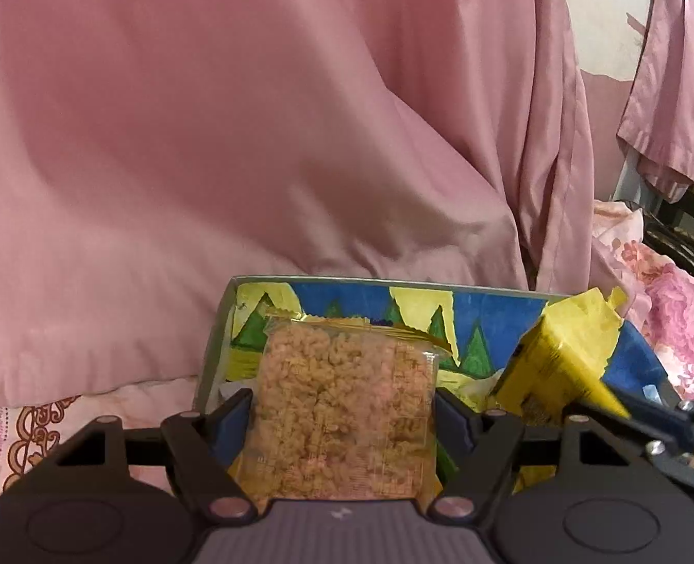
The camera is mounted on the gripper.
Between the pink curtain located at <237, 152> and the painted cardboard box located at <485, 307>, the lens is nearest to the pink curtain.
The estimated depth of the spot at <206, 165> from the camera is 9 in.
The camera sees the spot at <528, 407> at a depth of 6 in.
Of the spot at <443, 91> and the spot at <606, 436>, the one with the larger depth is the spot at <443, 91>.
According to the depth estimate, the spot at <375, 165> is 8 in from the camera.
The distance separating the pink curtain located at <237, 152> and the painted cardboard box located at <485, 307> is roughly 9 in.
